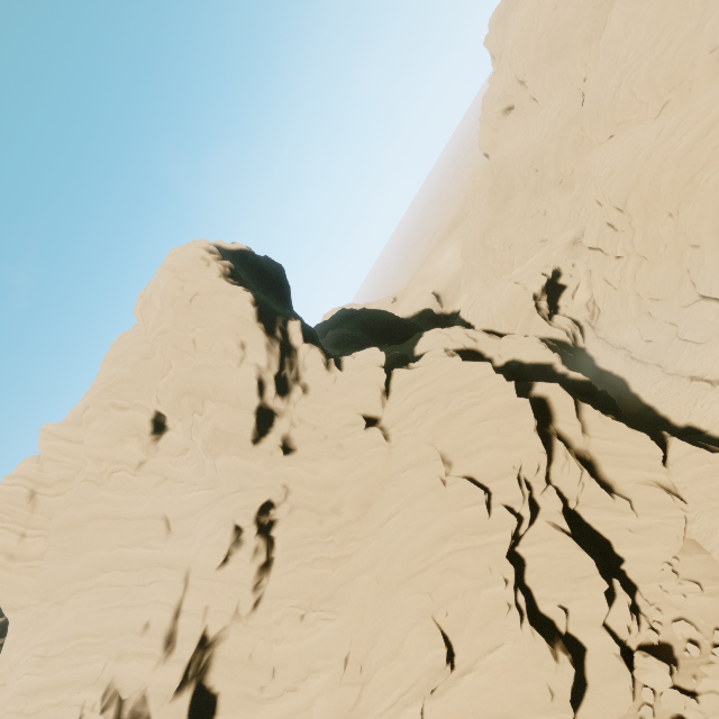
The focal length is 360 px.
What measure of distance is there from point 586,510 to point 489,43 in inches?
3853

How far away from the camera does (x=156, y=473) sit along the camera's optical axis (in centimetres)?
2831

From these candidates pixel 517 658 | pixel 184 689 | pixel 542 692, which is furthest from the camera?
pixel 184 689

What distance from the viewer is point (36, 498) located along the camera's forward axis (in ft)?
101

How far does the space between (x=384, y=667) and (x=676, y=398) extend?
30959 mm

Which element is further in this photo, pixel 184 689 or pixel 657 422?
pixel 657 422

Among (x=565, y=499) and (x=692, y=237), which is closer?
(x=565, y=499)

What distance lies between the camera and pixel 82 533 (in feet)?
90.9

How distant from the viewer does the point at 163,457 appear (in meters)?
28.9

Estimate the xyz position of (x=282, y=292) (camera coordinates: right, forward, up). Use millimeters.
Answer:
(-7285, 34031, 6328)

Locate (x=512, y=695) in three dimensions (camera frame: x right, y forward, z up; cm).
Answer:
(657, 1540, -1441)

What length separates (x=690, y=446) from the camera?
22.3 meters

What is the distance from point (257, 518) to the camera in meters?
24.3

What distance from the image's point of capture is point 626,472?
70.9 ft

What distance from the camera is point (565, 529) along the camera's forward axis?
18.7 meters

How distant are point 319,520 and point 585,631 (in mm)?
15800

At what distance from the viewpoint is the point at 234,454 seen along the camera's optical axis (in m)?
25.0

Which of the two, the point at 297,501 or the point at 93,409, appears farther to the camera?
the point at 93,409

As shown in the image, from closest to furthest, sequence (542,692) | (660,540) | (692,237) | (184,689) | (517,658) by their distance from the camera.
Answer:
(542,692)
(517,658)
(660,540)
(184,689)
(692,237)

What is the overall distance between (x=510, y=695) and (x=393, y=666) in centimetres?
576

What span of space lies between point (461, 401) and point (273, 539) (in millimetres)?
16299

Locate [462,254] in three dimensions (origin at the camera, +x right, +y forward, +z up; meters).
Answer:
(21.87, 76.50, 22.35)

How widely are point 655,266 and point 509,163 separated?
1642 inches
